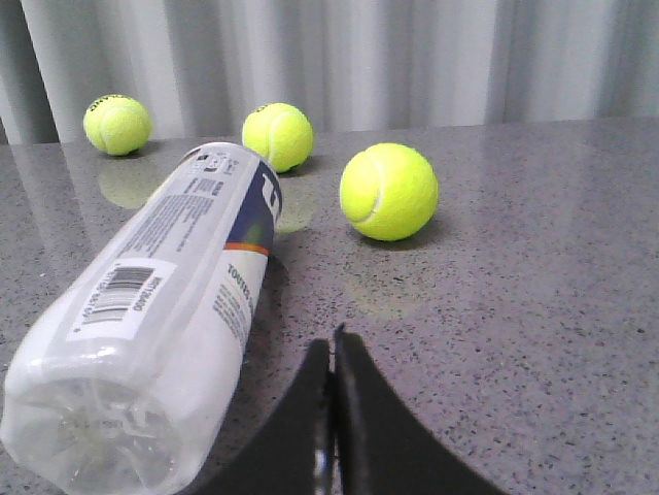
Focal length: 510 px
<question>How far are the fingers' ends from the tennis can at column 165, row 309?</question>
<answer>The tennis can at column 165, row 309 sits 79 mm from the gripper's fingertips.</answer>
